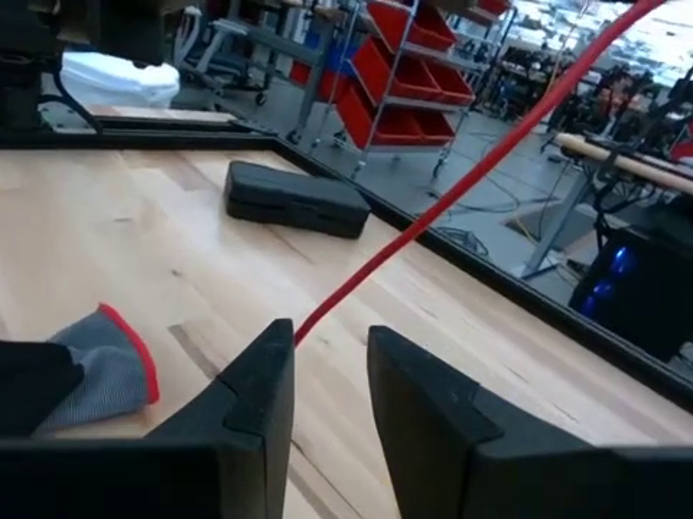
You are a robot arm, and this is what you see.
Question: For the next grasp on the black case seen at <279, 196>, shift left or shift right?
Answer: left

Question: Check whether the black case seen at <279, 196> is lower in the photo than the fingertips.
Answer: no

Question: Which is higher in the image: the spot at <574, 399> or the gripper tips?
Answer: the gripper tips

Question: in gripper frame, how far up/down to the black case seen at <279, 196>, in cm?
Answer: down: 5.4

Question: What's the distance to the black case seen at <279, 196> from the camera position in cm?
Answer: 50.0

